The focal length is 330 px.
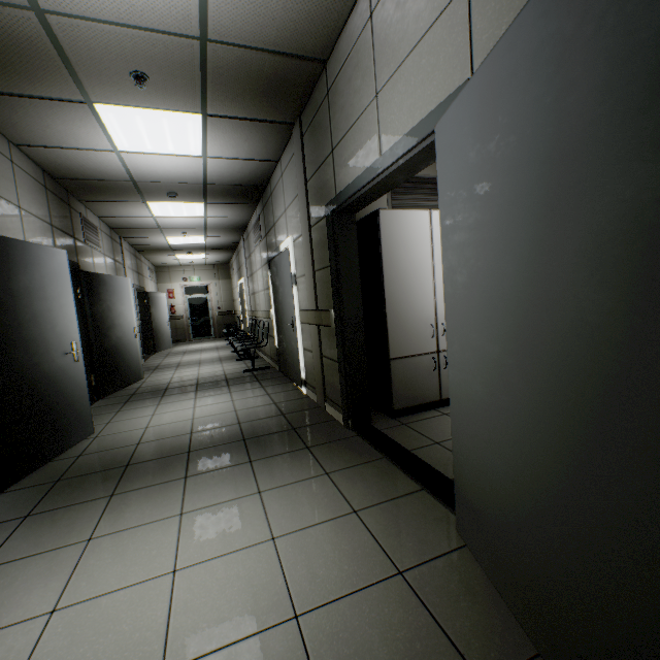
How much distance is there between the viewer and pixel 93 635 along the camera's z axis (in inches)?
53.4

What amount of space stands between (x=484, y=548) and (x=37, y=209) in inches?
219

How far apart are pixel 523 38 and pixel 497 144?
264 millimetres

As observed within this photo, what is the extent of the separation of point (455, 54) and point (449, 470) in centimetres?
245

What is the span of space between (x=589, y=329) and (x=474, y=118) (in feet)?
2.89

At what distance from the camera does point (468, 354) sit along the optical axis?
1.42 meters

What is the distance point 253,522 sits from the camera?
1983 millimetres

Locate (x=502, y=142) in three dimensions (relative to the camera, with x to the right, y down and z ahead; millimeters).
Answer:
(557, -604, 1064)

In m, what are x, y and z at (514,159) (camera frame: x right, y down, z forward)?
(0.57, -0.53, 1.02)

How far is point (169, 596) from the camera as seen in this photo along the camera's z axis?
151cm

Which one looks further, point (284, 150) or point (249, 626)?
point (284, 150)

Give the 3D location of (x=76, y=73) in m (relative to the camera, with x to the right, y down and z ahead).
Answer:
(-2.08, -2.10, 2.71)

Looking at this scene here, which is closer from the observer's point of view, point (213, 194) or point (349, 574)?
point (349, 574)

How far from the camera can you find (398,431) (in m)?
3.11

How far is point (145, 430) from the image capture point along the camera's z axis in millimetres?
3729

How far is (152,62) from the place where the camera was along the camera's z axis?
2.64 metres

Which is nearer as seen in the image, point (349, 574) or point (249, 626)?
point (249, 626)

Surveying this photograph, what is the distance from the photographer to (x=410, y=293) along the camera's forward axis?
3.38 m

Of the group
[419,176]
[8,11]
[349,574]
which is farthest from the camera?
[419,176]

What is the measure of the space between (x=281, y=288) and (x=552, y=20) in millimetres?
4741

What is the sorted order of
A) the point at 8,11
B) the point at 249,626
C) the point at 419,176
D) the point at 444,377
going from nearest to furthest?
the point at 249,626 < the point at 8,11 < the point at 444,377 < the point at 419,176

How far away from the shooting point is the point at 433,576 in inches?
58.9

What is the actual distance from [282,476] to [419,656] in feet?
4.81
